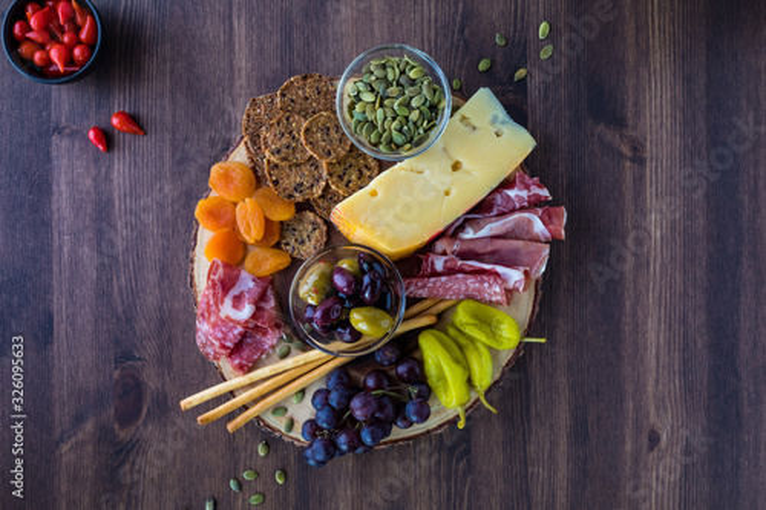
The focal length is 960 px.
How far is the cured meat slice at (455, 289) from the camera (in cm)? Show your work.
Opposite edges: (403, 282), (506, 291)
Real span ≈ 8.7 cm
Span in pixels = √((506 − 403)² + (291 − 282)²) = 103 px
Distance = focal length × real span ÷ span in pixels = 960 × 8.7 ÷ 103 = 81.1 cm
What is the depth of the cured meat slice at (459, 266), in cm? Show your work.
Opposite edges: (421, 263), (528, 281)
Real span ≈ 9.2 cm
Span in pixels = √((528 − 421)² + (281 − 263)²) = 109 px
Distance = focal length × real span ÷ span in pixels = 960 × 9.2 ÷ 109 = 81.0 cm
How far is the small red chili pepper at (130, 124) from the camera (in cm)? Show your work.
Opposite edges: (112, 115), (144, 134)
Real span ≈ 3.4 cm
Span in pixels = √((144 − 112)² + (134 − 115)²) = 37 px
Distance = focal length × real span ÷ span in pixels = 960 × 3.4 ÷ 37 = 88.2 cm
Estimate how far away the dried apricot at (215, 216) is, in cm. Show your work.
Opposite edges: (194, 214), (235, 214)
Real span ≈ 3.5 cm
Span in pixels = 235 − 194 = 41 px
Distance = focal length × real span ÷ span in pixels = 960 × 3.5 ÷ 41 = 82.0 cm
